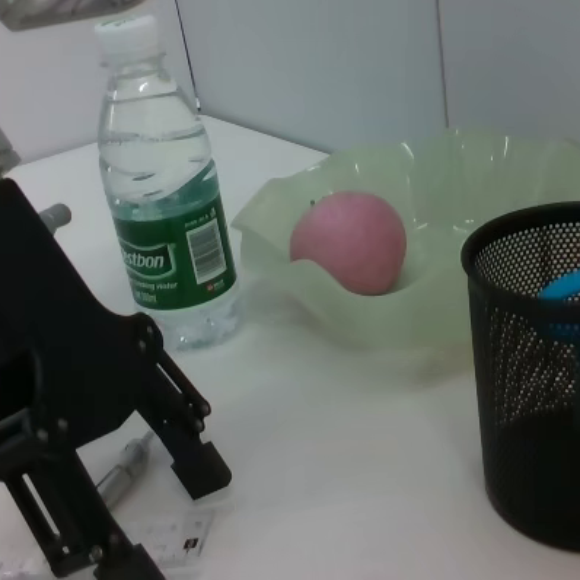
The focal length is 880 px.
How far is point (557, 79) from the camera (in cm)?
52.4
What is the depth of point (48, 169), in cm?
84.6
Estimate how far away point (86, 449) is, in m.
0.43
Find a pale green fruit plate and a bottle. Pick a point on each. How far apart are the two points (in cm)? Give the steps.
Pale green fruit plate: pixel (448, 182), depth ≈ 57.3 cm
Bottle: pixel (156, 165), depth ≈ 44.7 cm
Offset in the image plane ≈ 16.7 cm
Depth offset = 57.3 − 44.7 = 12.6 cm
Total distance = √(offset in the image plane² + depth offset²) = √(16.7² + 12.6²) = 20.9 cm
